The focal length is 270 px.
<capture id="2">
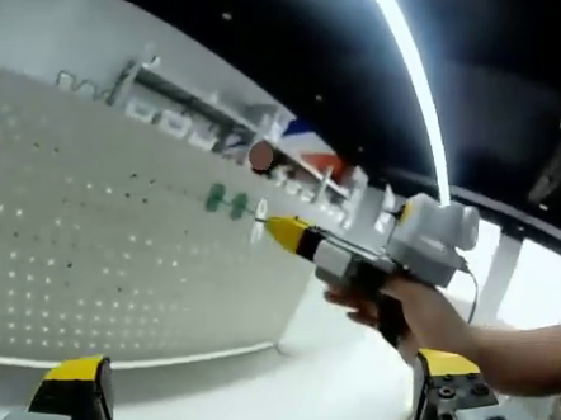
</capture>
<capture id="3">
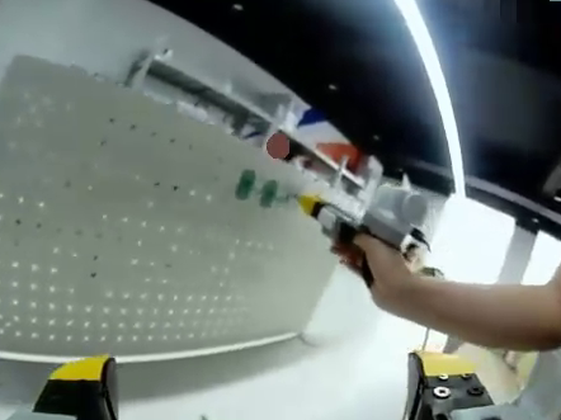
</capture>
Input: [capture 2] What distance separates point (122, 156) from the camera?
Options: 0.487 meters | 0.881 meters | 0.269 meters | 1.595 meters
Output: 0.269 meters
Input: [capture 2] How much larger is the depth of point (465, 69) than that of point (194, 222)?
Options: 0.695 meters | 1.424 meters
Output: 1.424 meters
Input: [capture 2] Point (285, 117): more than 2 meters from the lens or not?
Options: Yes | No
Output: Yes
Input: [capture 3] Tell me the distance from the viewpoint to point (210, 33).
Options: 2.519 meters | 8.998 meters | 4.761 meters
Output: 2.519 meters
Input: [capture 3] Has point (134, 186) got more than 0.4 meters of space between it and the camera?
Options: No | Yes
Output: No
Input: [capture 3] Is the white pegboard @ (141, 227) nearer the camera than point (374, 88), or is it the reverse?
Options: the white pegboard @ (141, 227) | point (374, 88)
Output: the white pegboard @ (141, 227)
